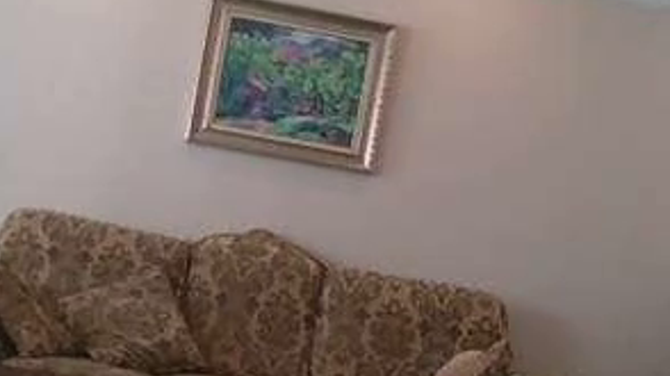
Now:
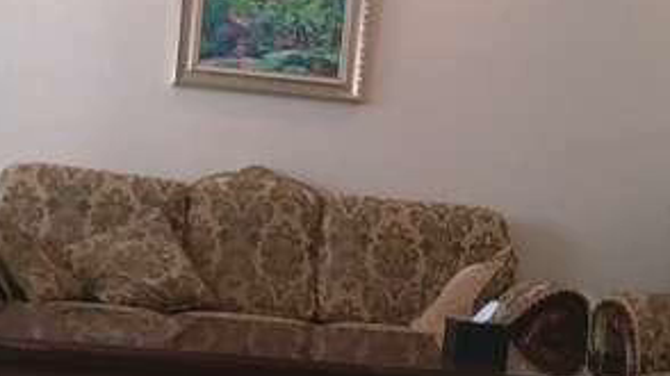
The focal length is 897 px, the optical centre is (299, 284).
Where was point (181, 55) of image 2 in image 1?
[197, 113]
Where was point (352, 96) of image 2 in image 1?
[363, 167]
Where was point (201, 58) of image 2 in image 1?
[217, 117]
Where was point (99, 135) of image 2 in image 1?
[108, 185]
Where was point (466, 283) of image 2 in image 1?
[459, 371]
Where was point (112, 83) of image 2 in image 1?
[126, 134]
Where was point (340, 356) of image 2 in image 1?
out of view
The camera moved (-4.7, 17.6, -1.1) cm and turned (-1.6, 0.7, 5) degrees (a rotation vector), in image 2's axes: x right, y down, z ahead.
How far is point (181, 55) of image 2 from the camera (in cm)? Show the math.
Same point in image 1: (197, 113)
Lens distortion: small
Without the rotation = (197, 113) rotated by (1.6, -0.7, -5) degrees = (170, 97)
Shift in y = 97 - 55 = 42 px
Pixels from centre = 97 - 284 = -187 px
Depth = (focal length * move down - pixels from centre * move ahead) / shift = (897 * 17.6 - (-187) * (-1.1)) / 42 = (15787.2 - 205.7) / 42 = 15581.5 / 42 = 371.0 cm
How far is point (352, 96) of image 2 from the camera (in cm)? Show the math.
Same point in image 1: (363, 167)
Lens distortion: small
Without the rotation = (363, 167) rotated by (1.6, -0.7, -5) degrees = (341, 137)
Shift in y = 137 - 96 = 41 px
Pixels from centre = 137 - 284 = -147 px
Depth = (focal length * move down - pixels from centre * move ahead) / shift = (897 * 17.6 - (-147) * (-1.1)) / 41 = (15787.2 - 161.7) / 41 = 15625.5 / 41 = 381.1 cm
